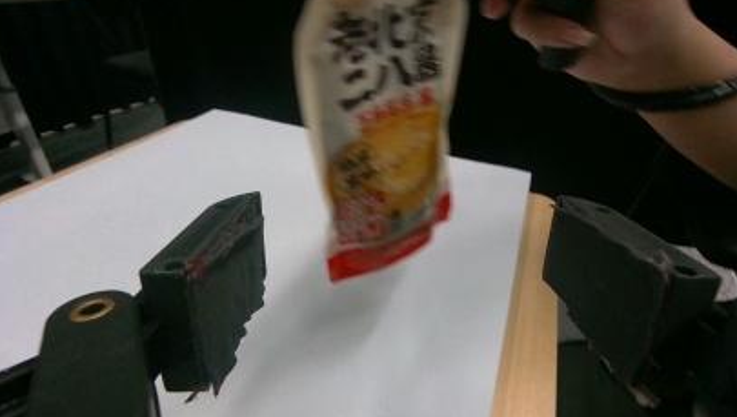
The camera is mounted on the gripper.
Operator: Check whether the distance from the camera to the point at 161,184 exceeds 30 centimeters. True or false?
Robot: true
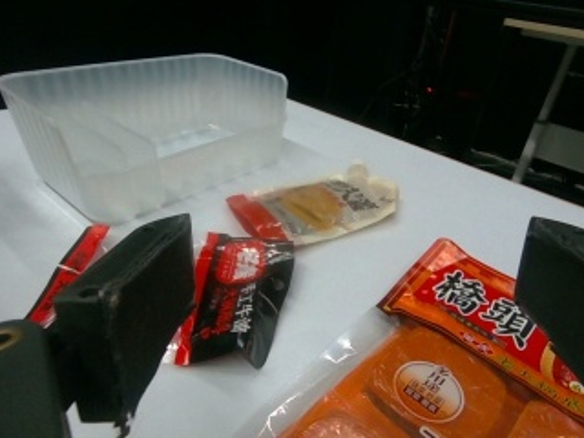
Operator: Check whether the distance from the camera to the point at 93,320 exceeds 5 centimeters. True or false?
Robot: true
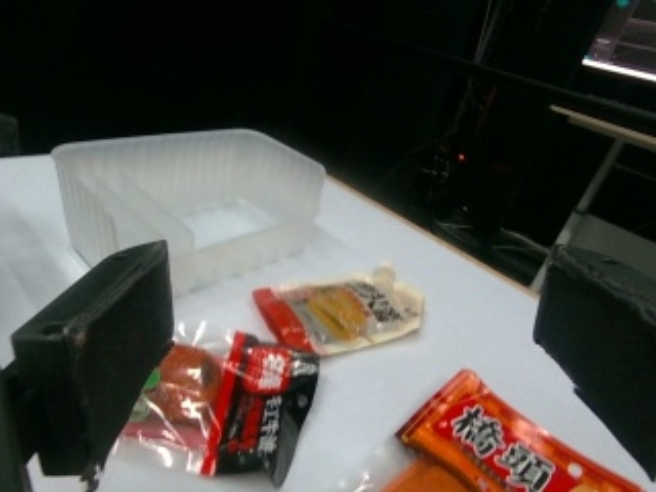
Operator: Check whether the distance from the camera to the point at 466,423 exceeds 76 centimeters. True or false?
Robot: false
